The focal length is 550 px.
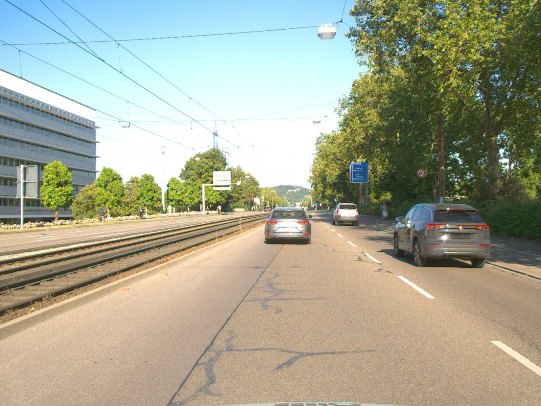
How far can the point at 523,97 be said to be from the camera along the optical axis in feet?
86.3

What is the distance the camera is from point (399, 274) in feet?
41.6

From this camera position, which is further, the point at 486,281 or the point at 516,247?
the point at 516,247

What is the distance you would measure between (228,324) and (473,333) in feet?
10.1

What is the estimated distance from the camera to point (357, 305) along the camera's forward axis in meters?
8.41

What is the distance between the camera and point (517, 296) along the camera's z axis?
9.70 metres

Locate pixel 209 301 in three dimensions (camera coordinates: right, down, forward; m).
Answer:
(-0.98, 1.50, 8.80)

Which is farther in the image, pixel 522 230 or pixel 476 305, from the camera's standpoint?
pixel 522 230

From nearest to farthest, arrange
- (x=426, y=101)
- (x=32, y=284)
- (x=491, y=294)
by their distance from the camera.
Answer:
(x=491, y=294)
(x=32, y=284)
(x=426, y=101)

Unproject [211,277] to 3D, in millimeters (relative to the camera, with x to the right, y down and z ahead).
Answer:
(-1249, 1500, 11592)

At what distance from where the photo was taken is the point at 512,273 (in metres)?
13.3

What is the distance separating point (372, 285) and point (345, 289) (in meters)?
0.87

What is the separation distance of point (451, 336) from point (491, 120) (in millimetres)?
28013

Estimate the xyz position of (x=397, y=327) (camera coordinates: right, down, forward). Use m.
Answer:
(1.61, 1.50, 6.87)

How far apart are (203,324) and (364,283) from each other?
4.93 m

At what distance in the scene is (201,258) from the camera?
15805mm

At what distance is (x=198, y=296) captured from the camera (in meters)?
9.07

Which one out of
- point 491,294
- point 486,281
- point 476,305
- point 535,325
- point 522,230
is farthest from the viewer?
point 522,230

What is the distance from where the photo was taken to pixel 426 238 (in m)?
13.6

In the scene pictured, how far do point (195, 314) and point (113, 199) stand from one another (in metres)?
70.0

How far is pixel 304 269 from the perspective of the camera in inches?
525

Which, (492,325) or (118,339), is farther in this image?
(492,325)

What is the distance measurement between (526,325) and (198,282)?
20.2ft
